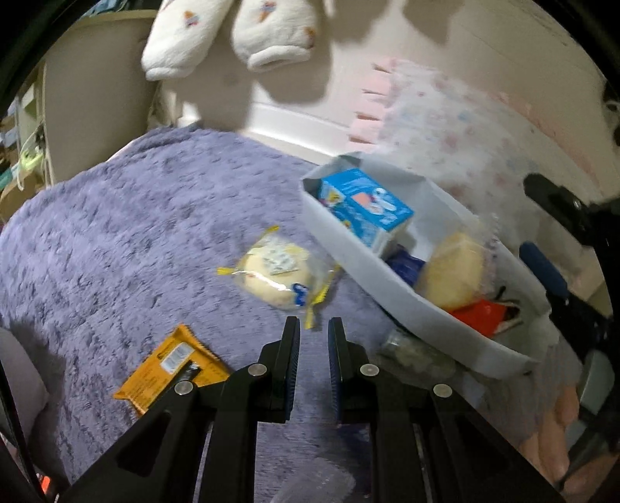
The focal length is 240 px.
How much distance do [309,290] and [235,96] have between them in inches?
19.12

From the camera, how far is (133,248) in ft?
0.747

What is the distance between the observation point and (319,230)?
26.5 centimetres

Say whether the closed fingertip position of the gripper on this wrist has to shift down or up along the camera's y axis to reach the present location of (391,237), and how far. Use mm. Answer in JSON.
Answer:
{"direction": "up", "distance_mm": 63}

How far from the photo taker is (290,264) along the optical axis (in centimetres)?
23.6

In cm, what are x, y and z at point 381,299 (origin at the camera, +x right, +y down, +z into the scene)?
(6.7, 3.6, 23.6)

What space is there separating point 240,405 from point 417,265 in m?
0.264

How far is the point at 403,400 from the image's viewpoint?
61 millimetres

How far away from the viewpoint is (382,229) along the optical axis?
0.751 ft

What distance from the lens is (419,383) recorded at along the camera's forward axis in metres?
0.210

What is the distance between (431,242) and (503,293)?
127mm

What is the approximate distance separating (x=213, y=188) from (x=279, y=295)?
0.730ft

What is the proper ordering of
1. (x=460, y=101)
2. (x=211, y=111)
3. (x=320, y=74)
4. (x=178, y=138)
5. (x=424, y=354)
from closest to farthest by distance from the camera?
1. (x=424, y=354)
2. (x=460, y=101)
3. (x=320, y=74)
4. (x=178, y=138)
5. (x=211, y=111)

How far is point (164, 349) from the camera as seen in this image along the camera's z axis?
163mm

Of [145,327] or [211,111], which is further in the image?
[211,111]

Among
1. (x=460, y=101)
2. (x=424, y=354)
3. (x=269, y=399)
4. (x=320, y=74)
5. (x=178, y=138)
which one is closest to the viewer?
(x=269, y=399)

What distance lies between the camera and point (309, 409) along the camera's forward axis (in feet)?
0.575

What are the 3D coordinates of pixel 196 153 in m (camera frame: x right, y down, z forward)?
(-0.226, -0.211, 0.380)

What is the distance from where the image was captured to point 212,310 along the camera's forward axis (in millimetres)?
215

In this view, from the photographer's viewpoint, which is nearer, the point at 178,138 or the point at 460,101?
the point at 460,101

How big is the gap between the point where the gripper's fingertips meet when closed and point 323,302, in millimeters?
124

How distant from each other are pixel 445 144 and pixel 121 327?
0.456 meters

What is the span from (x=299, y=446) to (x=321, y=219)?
0.213 m

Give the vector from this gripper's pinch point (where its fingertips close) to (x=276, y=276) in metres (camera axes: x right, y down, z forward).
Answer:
(-0.037, -0.023, 0.093)

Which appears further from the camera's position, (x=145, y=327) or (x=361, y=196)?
(x=361, y=196)

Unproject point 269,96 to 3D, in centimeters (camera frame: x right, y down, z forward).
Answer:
(-9.8, -35.9, 41.1)

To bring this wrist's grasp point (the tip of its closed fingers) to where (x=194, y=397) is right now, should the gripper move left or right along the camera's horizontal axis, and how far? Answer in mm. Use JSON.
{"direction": "left", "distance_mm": 39}
